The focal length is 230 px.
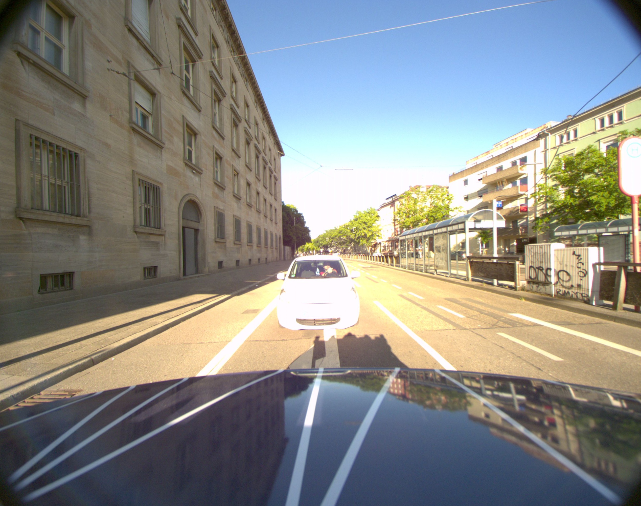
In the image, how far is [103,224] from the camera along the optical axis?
7.68 m

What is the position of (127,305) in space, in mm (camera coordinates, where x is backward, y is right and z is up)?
(-6941, -5994, -1537)

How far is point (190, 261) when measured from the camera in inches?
511

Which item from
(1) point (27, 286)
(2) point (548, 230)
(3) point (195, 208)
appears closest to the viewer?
(1) point (27, 286)

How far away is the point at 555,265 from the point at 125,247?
1385 cm

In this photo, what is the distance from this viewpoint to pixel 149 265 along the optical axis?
9612 millimetres

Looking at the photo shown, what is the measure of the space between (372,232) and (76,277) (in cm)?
6138

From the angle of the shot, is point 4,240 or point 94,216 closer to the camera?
point 4,240

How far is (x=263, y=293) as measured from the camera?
31.8 feet

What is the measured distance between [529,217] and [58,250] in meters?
42.7

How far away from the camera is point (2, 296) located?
17.1 ft

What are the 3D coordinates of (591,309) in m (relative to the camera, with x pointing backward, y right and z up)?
(-5.20, 6.24, -1.24)

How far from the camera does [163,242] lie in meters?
10.5

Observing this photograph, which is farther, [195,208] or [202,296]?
[195,208]

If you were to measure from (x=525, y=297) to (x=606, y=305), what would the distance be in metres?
1.76

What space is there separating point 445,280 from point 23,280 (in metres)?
14.4

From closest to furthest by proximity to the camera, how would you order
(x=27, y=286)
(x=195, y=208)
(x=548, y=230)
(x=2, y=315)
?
(x=2, y=315)
(x=27, y=286)
(x=195, y=208)
(x=548, y=230)

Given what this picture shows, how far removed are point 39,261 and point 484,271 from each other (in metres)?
13.8

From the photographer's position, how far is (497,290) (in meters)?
7.92

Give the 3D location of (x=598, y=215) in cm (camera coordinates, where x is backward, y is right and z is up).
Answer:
(-2016, 2478, 355)

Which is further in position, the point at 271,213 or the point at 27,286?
the point at 271,213

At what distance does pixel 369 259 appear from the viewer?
30366mm

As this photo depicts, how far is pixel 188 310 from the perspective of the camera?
6578 millimetres
